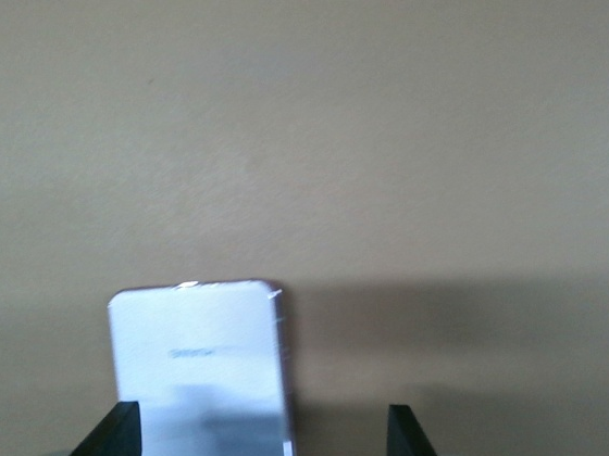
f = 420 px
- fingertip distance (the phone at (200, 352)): 3.9 centimetres
